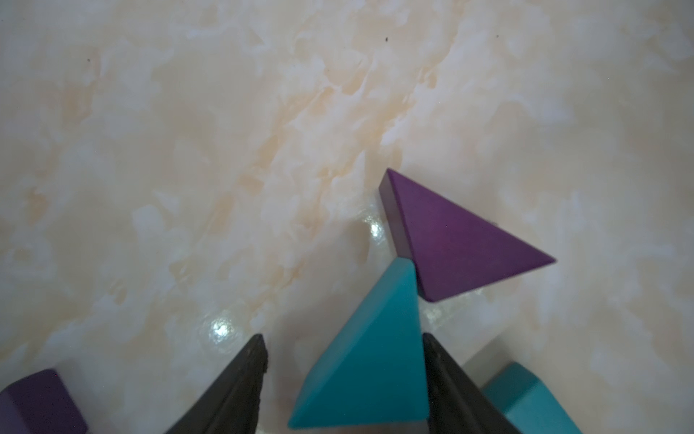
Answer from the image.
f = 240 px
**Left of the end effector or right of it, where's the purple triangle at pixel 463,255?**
Right, no doubt.

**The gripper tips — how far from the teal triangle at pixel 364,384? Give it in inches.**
Distance is 1.0 in.

